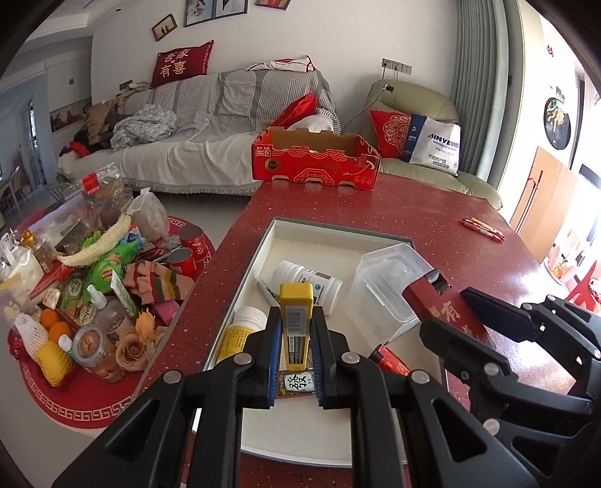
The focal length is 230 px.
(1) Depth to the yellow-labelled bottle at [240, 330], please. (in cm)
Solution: It's 18.3 centimetres away.
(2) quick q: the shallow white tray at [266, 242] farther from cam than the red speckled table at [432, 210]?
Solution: no
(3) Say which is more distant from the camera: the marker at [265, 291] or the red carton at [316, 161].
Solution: The farther one is the red carton.
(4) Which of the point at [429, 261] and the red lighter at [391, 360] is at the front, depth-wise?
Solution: It looks like the red lighter at [391, 360] is nearer.
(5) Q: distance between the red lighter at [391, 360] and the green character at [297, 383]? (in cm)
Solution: That's roughly 8.5 centimetres.
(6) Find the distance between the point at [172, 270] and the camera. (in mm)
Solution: 479 millimetres.
